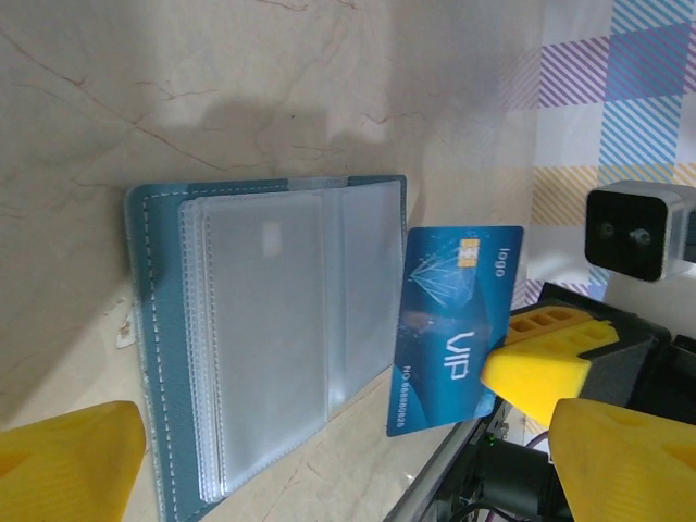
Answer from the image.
Q: Is the robot's tool lined up with the blue VIP credit card, allowing 30 millimeters of error?
A. Yes
B. No
A: B
Q: What is the Euclidean distance from the gripper fingertips to the teal wallet?
A. 96 millimeters
B. 54 millimeters
A: B
Q: How far is the blue VIP credit card beyond where the jaws currently end, along the gripper axis?
A. 68 millimeters
B. 35 millimeters
A: A
